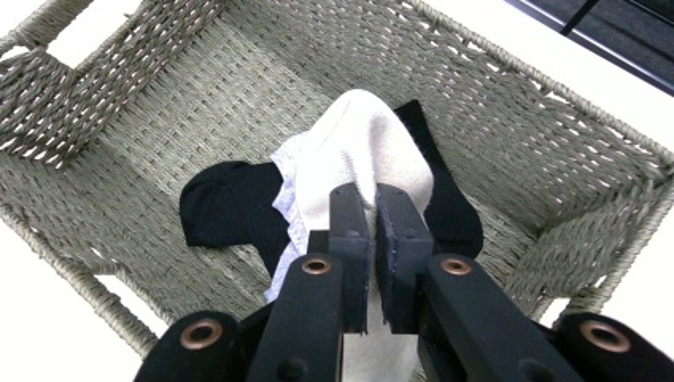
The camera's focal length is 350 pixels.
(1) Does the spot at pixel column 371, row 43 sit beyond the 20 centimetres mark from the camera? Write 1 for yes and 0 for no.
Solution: 1
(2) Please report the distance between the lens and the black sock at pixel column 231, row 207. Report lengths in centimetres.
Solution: 29.7 centimetres
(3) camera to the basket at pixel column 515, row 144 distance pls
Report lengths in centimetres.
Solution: 25.9 centimetres
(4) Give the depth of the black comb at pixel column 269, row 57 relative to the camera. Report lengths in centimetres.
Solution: I can't see the black comb here.
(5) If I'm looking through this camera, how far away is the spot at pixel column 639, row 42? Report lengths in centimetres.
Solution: 101.6 centimetres
